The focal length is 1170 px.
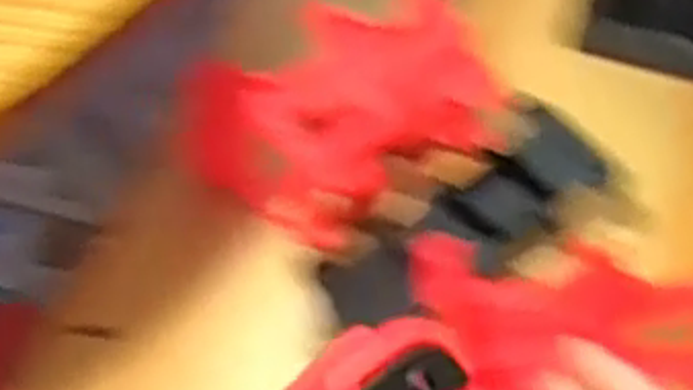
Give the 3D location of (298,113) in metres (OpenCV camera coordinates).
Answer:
(-0.022, -0.038, 0.544)

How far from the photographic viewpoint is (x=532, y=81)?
0.686 metres

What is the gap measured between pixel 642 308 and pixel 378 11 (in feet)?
0.813

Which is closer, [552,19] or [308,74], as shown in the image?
[308,74]

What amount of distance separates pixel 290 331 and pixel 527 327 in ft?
0.355

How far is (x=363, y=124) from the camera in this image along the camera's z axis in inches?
21.83

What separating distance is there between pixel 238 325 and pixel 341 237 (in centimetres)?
7.7

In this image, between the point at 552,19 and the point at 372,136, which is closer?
the point at 372,136

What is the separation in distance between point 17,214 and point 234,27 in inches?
28.70

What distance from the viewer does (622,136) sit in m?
0.647

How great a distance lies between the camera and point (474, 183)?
57.2 cm

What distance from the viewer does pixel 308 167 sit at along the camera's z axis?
547 mm

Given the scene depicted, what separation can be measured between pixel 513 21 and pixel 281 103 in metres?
0.219

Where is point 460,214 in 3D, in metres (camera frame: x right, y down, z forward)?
(0.055, 0.009, 0.569)

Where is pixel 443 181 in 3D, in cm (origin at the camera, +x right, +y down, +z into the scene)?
(4.8, -0.7, 57.6)

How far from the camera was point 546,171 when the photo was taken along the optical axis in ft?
1.872

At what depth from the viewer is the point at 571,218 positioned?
1.812 ft

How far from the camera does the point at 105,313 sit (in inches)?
21.25

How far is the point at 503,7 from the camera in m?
0.721

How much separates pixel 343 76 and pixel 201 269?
114 mm
